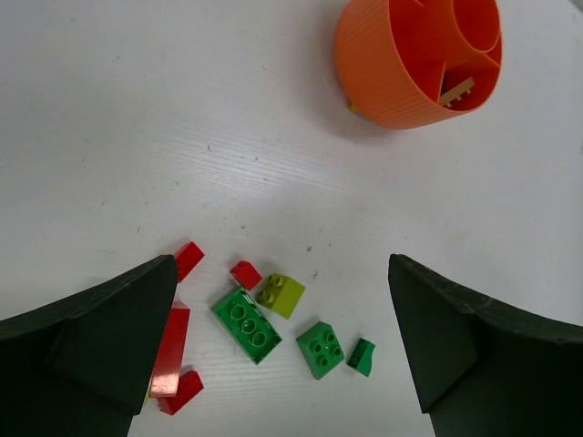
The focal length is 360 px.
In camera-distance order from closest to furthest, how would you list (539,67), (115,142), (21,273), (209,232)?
1. (21,273)
2. (115,142)
3. (209,232)
4. (539,67)

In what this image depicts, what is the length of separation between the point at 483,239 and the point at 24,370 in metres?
0.509

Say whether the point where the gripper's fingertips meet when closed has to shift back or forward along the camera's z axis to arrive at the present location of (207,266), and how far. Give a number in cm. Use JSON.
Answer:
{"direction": "forward", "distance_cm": 14.9}

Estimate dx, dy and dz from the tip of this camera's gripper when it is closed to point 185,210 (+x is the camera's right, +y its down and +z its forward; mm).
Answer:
(-83, -27, 141)

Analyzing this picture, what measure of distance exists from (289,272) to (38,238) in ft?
0.649

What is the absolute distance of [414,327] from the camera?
0.391 ft

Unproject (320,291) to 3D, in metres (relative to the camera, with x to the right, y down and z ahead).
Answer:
(0.026, 0.067, 0.351)

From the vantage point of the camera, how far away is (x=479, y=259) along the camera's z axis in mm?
471

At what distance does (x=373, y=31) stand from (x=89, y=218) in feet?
0.863

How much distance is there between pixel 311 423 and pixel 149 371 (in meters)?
0.273

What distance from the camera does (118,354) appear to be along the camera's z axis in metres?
0.103

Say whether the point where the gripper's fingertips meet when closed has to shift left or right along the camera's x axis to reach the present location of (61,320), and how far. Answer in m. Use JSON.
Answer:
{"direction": "left", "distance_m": 0.048}

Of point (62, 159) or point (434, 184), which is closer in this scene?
point (62, 159)

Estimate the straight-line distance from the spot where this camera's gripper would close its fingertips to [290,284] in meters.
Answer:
0.156

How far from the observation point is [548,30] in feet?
1.849

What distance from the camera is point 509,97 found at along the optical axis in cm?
50.9

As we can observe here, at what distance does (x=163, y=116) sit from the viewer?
0.929 feet

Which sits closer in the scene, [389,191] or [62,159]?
[62,159]

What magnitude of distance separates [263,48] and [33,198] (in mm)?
225

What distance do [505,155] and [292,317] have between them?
1.279 ft

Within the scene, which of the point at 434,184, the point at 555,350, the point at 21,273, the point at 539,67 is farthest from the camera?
the point at 539,67

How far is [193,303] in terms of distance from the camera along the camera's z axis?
293 millimetres

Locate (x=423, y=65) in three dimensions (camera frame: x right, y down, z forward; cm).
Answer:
(11.5, -14.1, 31.4)

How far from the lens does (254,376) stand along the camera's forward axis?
0.317m

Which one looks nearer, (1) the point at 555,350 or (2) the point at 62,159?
(1) the point at 555,350

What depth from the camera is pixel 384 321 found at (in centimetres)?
39.1

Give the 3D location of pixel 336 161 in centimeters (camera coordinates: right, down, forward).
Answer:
(4.3, -6.3, 36.3)
